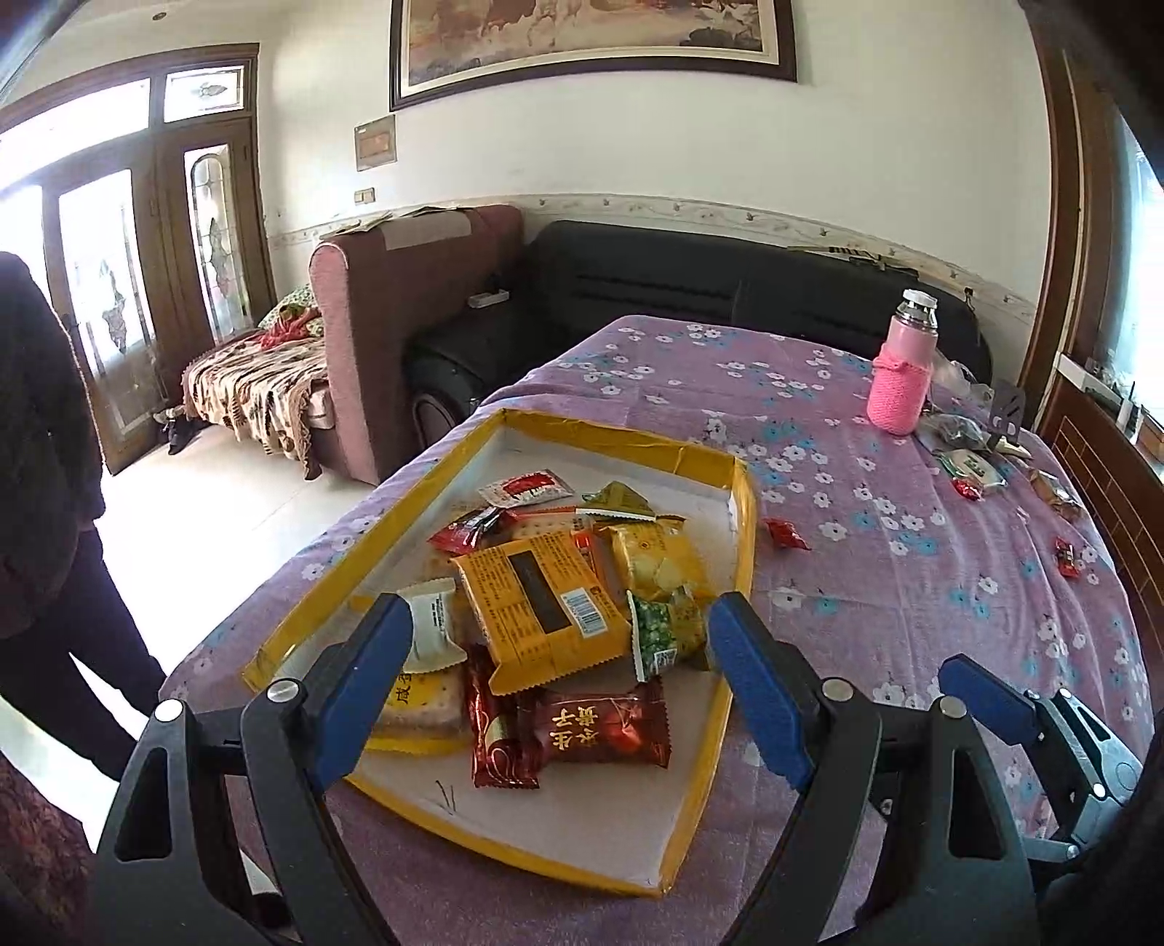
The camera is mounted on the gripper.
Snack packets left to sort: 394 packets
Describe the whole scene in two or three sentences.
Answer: A table with a purple floral cloth stands in a living room, holding a yellow-edged tray of wrapped snacks, a pink flask and a few loose packets. Behind it are a black sofa and a pinkish-red sofa, with a framed picture on the wall and glass-panelled doors to the left. A person in dark clothes stands at the left, and gripper jaws with blue pads are in the foreground.
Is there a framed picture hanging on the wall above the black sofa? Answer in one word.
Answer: Yes
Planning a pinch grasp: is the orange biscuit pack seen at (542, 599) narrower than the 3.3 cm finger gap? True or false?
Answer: false
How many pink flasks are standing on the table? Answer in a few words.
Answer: One pink flask
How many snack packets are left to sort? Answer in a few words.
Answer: 394 packets
